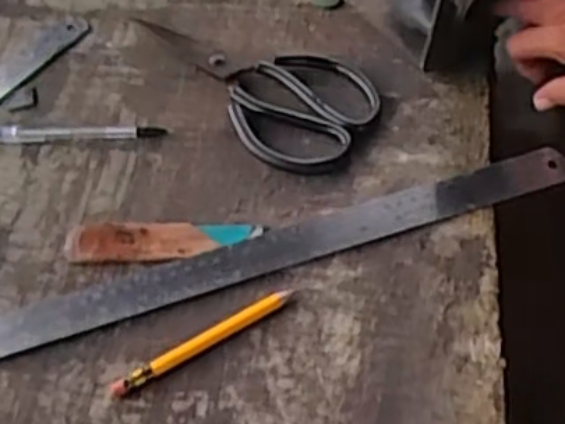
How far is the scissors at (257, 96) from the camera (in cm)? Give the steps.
Edge pixels: (138, 25), (363, 74)
Real span across the line of sight ≈ 17.4 cm
Span in pixels = sqrt((363 - 138)^2 + (74 - 25)^2) = 230 px
Focal length ≈ 880 px
Depth = focal length * real span / span in pixels = 880 * 17.4 / 230 = 66.6 cm
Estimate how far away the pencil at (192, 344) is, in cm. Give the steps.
Edge pixels: (110, 395), (291, 293)
Real span across the line of sight ≈ 12.7 cm
Span in pixels = sqrt((291 - 110)^2 + (395 - 293)^2) = 208 px
Depth = focal length * real span / span in pixels = 880 * 12.7 / 208 = 53.7 cm
